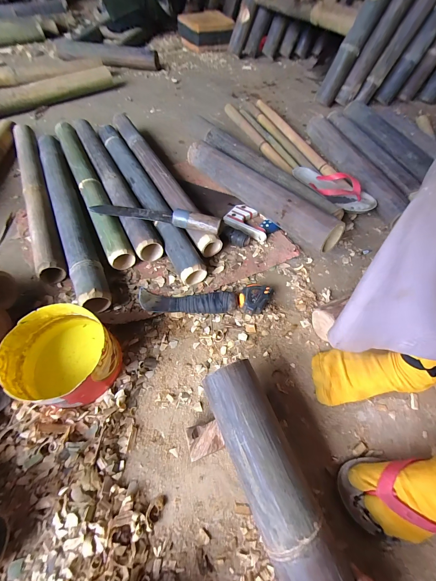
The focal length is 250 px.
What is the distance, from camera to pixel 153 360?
467mm

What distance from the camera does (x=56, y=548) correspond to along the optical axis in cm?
32.7

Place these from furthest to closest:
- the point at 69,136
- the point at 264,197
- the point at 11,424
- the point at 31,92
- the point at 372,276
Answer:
the point at 31,92
the point at 69,136
the point at 264,197
the point at 11,424
the point at 372,276

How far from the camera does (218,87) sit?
111.0 cm

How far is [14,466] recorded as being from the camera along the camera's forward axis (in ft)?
1.218

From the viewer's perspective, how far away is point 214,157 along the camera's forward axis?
0.671 meters

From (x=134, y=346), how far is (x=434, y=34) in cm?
128.0

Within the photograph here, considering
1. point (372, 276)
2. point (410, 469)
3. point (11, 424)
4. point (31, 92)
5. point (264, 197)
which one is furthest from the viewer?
point (31, 92)

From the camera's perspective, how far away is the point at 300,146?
800 mm

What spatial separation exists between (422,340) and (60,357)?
55.2 cm

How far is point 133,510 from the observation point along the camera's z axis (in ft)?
1.138

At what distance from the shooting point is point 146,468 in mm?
383

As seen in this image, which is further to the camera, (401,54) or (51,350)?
(401,54)

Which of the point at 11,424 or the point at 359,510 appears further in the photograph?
the point at 11,424

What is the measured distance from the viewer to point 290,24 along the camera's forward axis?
1.036m

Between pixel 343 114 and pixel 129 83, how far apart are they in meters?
0.935

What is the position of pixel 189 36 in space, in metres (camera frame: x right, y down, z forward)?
(-0.152, -1.352, 1.329)

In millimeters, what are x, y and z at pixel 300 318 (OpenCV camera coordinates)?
(174, 59, 524)

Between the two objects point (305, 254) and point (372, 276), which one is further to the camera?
point (305, 254)

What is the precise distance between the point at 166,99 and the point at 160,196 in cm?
68.7

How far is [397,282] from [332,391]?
9.83 inches

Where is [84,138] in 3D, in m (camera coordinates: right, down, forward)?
(-0.409, -0.465, 0.766)

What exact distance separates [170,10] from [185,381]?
1.890m
